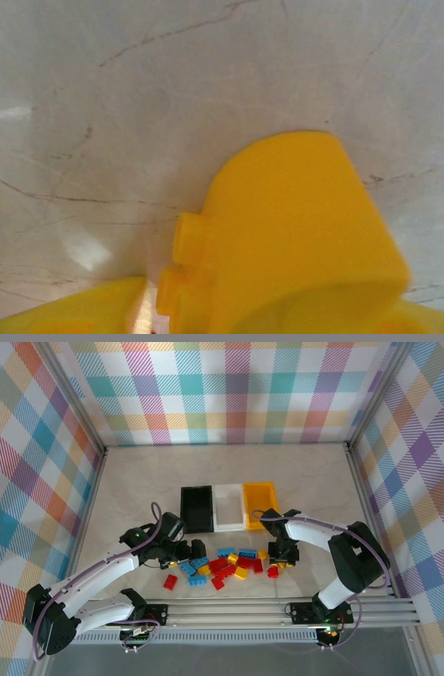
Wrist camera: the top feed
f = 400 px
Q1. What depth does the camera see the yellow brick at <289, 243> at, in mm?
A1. Roughly 55 millimetres

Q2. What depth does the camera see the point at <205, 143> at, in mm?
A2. Roughly 71 millimetres

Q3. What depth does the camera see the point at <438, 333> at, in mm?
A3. Roughly 64 millimetres

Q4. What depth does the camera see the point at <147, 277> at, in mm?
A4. Roughly 91 millimetres

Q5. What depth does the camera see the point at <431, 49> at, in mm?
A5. Roughly 64 millimetres

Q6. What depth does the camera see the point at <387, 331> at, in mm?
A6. Roughly 73 millimetres

